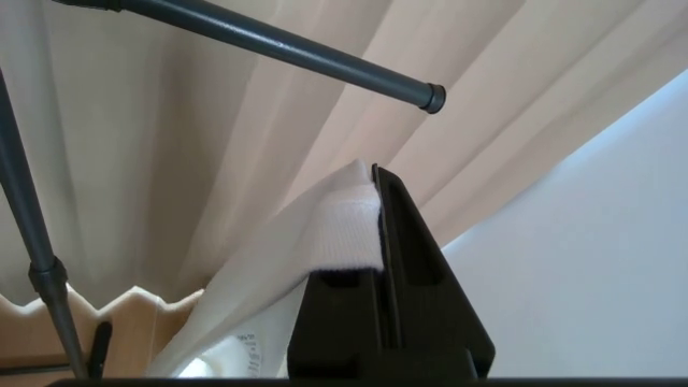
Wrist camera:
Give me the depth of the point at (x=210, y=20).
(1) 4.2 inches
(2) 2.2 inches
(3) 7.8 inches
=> 3
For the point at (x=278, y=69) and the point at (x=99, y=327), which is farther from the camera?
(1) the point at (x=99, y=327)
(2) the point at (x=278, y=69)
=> 1
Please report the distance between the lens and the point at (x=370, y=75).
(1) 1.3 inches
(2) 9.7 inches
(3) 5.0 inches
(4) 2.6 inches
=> 2
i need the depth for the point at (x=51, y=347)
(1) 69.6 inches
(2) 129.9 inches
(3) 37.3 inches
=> 3
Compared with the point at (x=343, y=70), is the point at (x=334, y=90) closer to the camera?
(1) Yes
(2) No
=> 2
